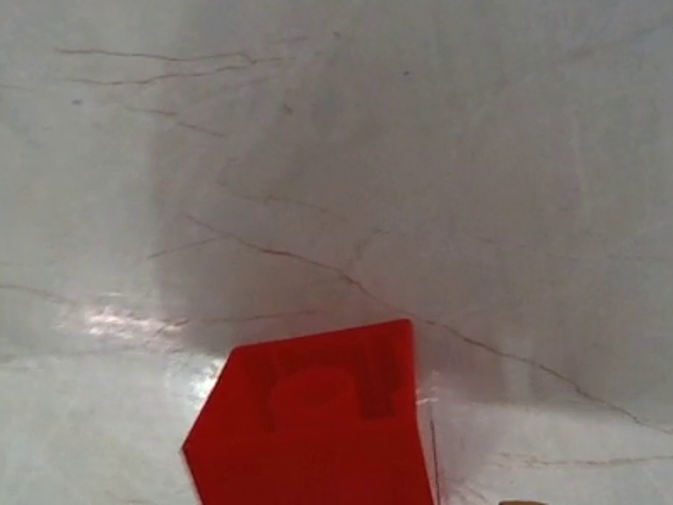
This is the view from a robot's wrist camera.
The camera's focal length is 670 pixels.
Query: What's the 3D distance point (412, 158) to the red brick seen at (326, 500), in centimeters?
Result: Roughly 5.2 cm in a straight line.
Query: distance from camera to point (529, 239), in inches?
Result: The depth is 4.2 in.
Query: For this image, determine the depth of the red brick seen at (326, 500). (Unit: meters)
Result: It's roughly 0.086 m from the lens.
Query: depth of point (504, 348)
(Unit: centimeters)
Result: Roughly 11.1 cm from the viewpoint.
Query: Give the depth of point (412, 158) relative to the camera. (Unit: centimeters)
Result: 10.3 cm, roughly.
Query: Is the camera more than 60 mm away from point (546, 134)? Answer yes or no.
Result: yes
